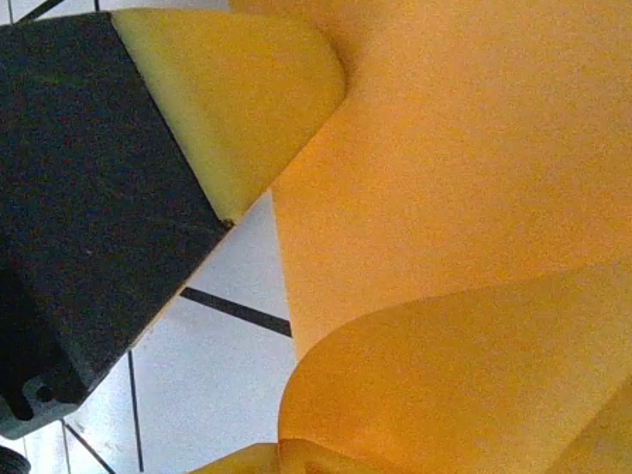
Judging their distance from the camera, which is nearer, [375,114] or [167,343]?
[375,114]

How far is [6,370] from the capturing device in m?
0.09

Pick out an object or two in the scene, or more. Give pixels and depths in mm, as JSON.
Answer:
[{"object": "sheet", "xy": [478, 361], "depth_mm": 92}]

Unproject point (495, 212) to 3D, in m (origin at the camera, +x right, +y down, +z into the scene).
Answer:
(0.028, -0.004, 0.090)

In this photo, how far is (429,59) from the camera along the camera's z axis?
3.74 inches

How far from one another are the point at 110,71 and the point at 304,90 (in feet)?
0.11

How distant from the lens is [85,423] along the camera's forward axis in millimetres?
259

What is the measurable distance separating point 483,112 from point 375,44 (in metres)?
0.03

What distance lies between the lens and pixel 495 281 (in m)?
0.09

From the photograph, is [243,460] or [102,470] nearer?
[243,460]

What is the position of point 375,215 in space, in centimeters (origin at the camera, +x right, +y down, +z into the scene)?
(1.1, -0.4, 10.7)

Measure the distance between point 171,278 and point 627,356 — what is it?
0.07 metres

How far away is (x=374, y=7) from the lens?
4.00 inches

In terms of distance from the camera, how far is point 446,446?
9.7 centimetres

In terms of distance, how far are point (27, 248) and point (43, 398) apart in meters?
0.03

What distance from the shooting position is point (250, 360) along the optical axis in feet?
0.48

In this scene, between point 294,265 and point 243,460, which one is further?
point 294,265

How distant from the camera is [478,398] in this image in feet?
0.30
